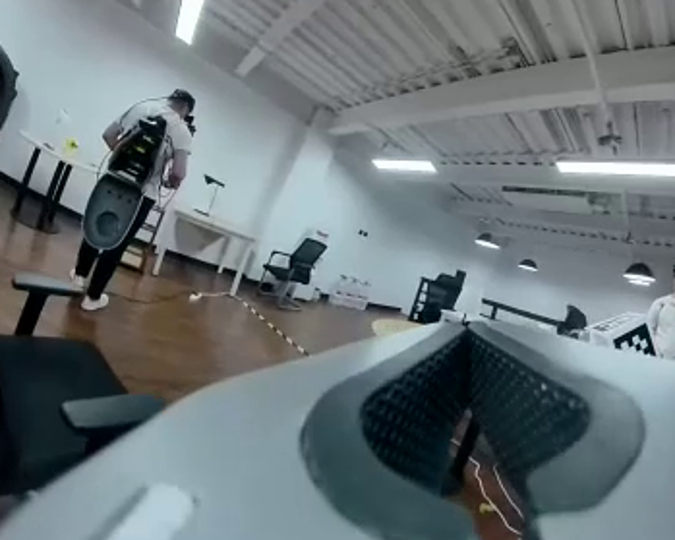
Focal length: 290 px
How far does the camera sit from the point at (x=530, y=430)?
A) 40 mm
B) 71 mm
B

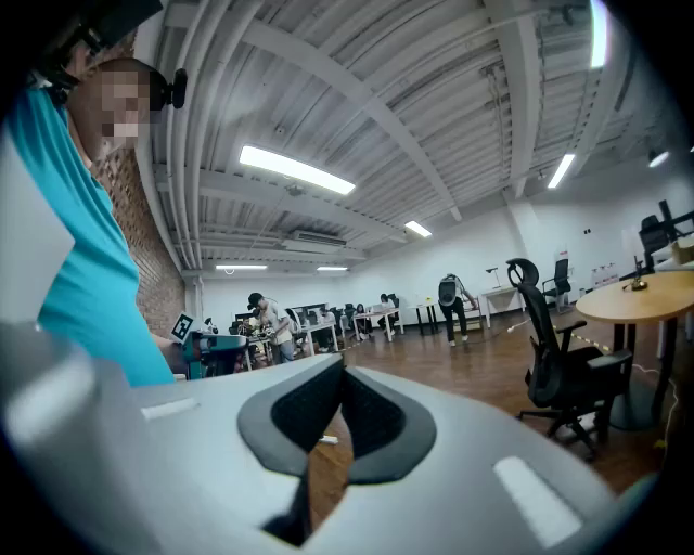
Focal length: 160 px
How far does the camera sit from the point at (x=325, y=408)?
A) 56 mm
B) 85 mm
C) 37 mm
B

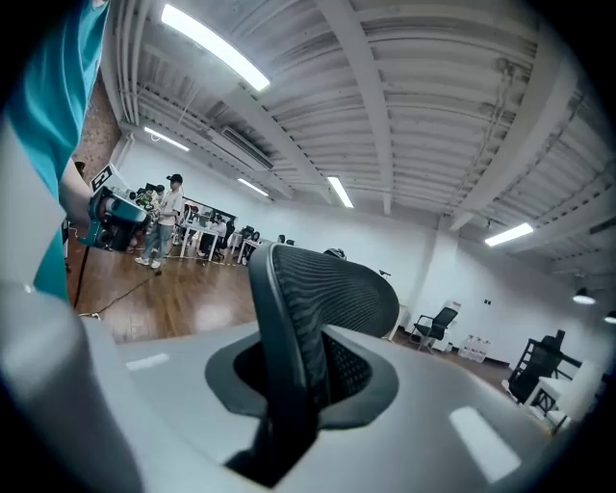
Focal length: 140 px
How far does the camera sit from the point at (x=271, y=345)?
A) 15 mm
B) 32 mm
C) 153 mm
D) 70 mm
D

